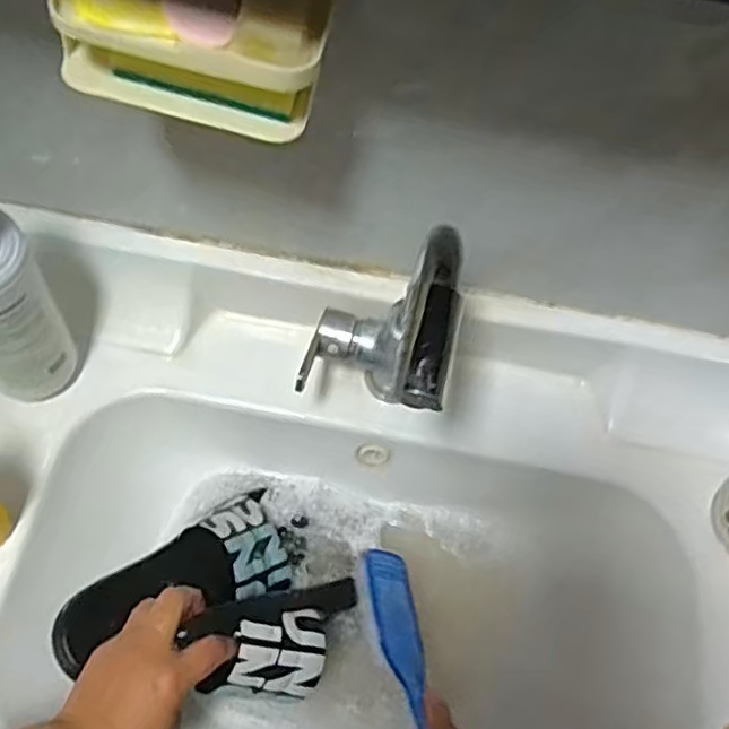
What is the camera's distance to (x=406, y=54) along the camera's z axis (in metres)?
0.457

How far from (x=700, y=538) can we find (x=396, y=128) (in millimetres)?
422

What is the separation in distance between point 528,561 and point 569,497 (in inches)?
2.76

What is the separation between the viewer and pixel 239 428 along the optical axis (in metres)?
0.721

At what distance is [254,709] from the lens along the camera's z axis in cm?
61.2

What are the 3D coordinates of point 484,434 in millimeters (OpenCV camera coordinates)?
(107, 64, 682)

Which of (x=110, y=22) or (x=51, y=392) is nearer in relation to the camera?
(x=110, y=22)

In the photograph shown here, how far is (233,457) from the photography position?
0.725m

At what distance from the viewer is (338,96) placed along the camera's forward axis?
0.485 m

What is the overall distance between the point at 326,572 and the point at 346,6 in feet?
1.580

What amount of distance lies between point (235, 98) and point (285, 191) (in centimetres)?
19.5

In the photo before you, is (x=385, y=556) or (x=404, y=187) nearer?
(x=404, y=187)

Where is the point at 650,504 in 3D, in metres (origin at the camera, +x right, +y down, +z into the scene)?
(0.247, 0.122, 0.664)

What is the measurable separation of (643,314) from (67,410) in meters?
0.514

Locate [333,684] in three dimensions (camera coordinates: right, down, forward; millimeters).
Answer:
(-27, 275, 638)

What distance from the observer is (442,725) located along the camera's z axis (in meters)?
0.497

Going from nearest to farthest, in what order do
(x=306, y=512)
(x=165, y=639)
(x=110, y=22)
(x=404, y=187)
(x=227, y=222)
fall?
(x=110, y=22) → (x=165, y=639) → (x=404, y=187) → (x=227, y=222) → (x=306, y=512)

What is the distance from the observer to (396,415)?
678 mm

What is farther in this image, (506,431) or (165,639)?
(506,431)

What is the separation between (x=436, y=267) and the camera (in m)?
0.415

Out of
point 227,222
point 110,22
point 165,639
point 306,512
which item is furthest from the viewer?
point 306,512

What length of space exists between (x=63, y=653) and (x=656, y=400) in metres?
0.541

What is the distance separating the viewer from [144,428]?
0.677 m
